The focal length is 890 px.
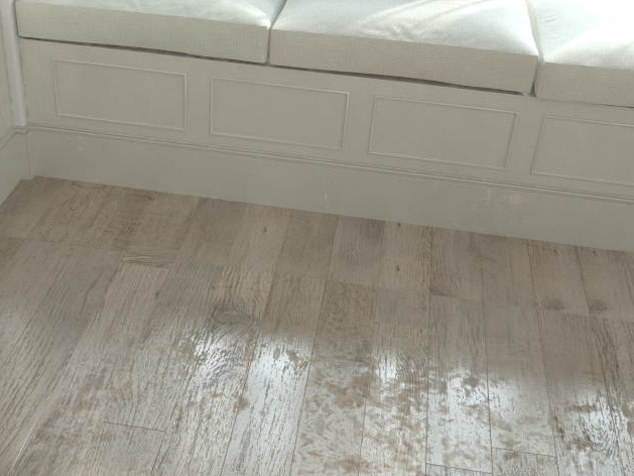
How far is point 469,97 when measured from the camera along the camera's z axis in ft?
8.72

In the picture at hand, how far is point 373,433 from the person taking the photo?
2143mm

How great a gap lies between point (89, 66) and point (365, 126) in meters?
0.88

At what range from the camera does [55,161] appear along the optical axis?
2.95 metres

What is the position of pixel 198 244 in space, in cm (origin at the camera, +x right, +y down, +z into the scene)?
(-37, 2, 273)

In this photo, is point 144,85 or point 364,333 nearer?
point 364,333

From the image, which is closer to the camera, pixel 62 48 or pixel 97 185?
pixel 62 48

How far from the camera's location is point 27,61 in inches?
109

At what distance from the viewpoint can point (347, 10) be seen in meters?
2.68

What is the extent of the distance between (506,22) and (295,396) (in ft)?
4.23

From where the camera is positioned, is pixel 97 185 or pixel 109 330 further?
pixel 97 185

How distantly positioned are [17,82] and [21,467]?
1.32 meters

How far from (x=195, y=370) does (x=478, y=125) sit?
1131 millimetres

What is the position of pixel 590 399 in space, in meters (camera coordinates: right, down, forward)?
(0.69, 0.41, 2.30)

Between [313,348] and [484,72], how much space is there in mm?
942

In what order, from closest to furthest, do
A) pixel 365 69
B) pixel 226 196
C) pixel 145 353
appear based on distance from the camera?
1. pixel 145 353
2. pixel 365 69
3. pixel 226 196

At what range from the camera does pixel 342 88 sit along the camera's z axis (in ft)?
8.82

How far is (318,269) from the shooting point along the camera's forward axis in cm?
267

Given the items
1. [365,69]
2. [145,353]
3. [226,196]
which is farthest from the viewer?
[226,196]

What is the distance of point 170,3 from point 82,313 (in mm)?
957

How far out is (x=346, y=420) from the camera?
2.17m

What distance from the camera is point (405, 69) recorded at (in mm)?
2625

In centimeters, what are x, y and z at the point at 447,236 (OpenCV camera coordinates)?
(41, -1, 288)
